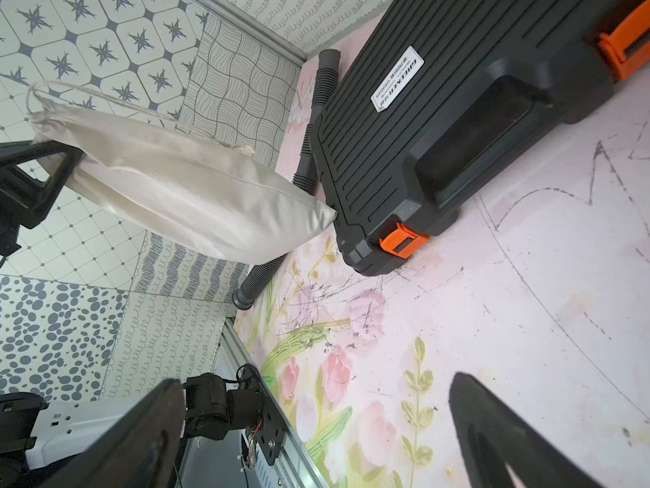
from the fingertips, is the black case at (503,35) under 70 centimeters away
=> yes
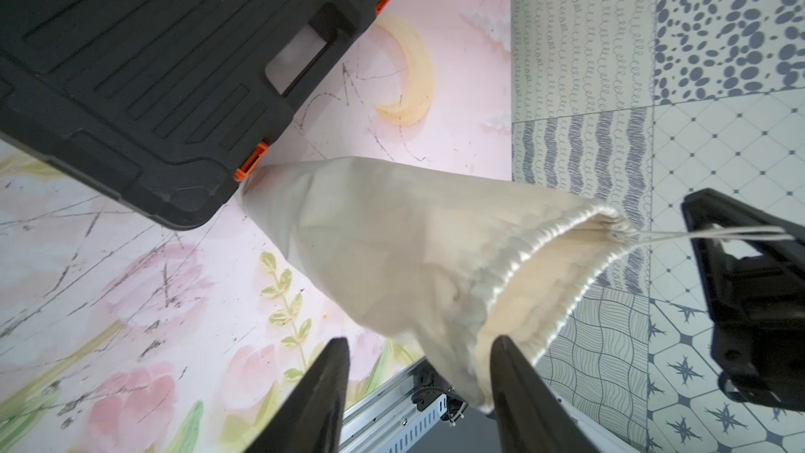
from the fingertips, is the black case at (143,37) under 12 centimeters away
=> no
